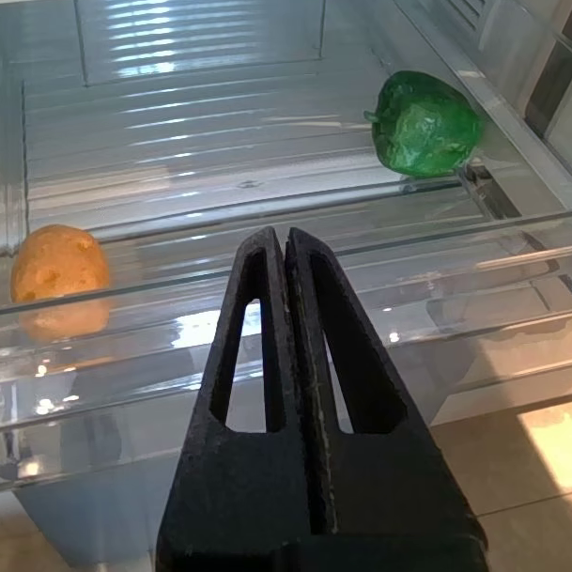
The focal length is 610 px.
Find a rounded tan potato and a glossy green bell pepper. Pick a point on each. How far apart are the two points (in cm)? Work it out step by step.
Rounded tan potato: at (58, 268), depth ≈ 36.2 cm
Glossy green bell pepper: at (425, 125), depth ≈ 45.9 cm
Gap in the image plane ≈ 27.1 cm
Depth gap = 45.9 - 36.2 = 9.7 cm
Distance = √(gap in the image plane² + depth gap²) = √(27.1² + 9.7²) = 28.8 cm
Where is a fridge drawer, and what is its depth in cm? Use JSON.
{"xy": [154, 318], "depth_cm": 26.5}
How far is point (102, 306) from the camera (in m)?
0.256
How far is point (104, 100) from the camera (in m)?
0.558
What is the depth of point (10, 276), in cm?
37.6
